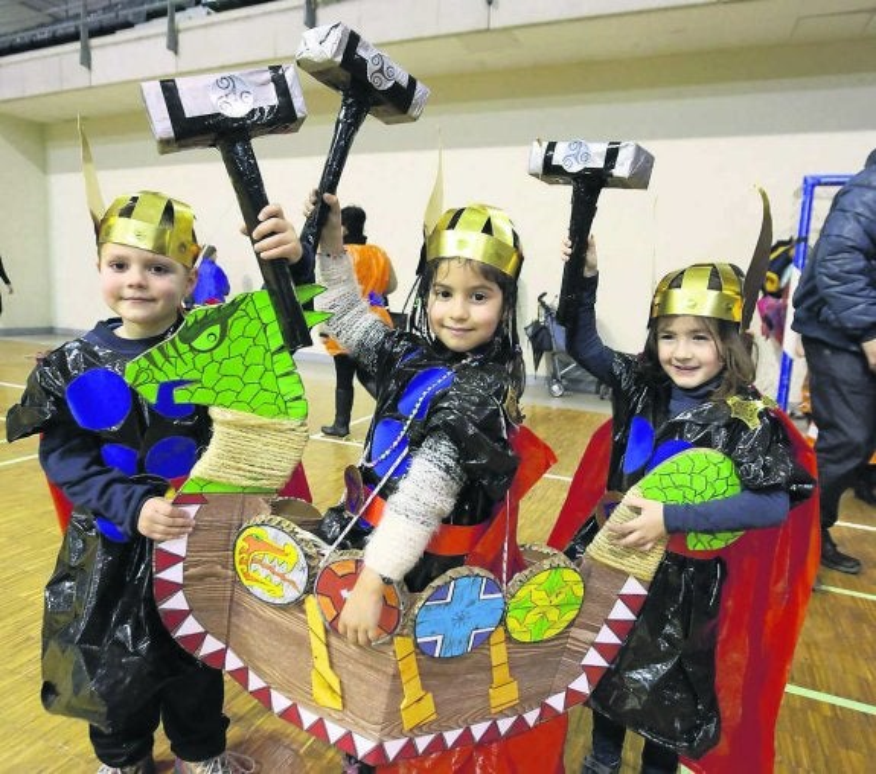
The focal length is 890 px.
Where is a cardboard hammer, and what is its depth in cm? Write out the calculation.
Position in the image: (232, 136)
Edges: (207, 75), (305, 346)
Size in the image = sqrt((305 - 207)**2 + (346 - 75)**2) = 288 px
Actual size ~ 42.9 cm
Distance from the camera = focal length * actual size / size in the image = 890 * 42.9 / 288 = 132.6 cm
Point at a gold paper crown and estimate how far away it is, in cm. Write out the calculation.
Position in the image: (151, 226)
Edges: (104, 214), (195, 238)
Size in the image = sqrt((195 - 104)**2 + (238 - 214)**2) = 94 px
Actual size ~ 16.8 cm
Distance from the camera = focal length * actual size / size in the image = 890 * 16.8 / 94 = 159.1 cm
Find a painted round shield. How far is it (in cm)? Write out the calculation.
Position in the image: (543, 599)
Edges: (517, 640), (569, 561)
Size in the image = sqrt((569 - 517)**2 + (640 - 561)**2) = 95 px
Actual size ~ 15.6 cm
Distance from the camera = focal length * actual size / size in the image = 890 * 15.6 / 95 = 146.1 cm
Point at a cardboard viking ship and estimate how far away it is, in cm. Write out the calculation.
Position in the image: (303, 588)
Edges: (130, 383), (582, 698)
Size in the image = sqrt((582 - 130)**2 + (698 - 383)**2) = 551 px
Actual size ~ 89.6 cm
Distance from the camera = focal length * actual size / size in the image = 890 * 89.6 / 551 = 144.7 cm
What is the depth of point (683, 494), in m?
1.53
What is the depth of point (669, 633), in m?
1.70
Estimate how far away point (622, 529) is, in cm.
149.0
